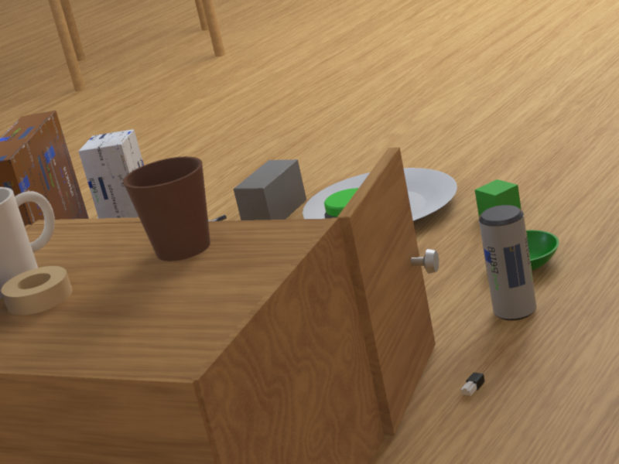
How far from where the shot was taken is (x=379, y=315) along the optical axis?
3.770ft

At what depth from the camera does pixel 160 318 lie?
958 millimetres

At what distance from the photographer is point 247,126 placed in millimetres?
2322

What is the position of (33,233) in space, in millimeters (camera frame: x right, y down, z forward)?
(-301, 2, 1218)

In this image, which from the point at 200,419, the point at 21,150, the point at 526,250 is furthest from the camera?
the point at 21,150

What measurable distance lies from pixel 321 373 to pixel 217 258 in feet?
0.478

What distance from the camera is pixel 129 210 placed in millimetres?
1688

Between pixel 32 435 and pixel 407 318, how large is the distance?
457mm

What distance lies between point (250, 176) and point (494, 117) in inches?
20.48

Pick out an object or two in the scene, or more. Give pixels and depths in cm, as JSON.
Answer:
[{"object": "mug", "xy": [15, 234], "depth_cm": 106.8}, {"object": "block", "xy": [271, 191], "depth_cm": 176.3}]

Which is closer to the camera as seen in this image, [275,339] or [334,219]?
[275,339]

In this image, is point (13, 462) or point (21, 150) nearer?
point (13, 462)

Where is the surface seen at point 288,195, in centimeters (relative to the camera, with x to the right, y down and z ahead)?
(-3.5, -6.0, 181.0)

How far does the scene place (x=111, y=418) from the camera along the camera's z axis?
895 mm

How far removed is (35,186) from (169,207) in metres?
0.512

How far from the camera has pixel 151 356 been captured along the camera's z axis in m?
0.896

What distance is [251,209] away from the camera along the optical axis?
5.811 feet

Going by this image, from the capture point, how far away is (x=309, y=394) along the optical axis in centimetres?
101.7
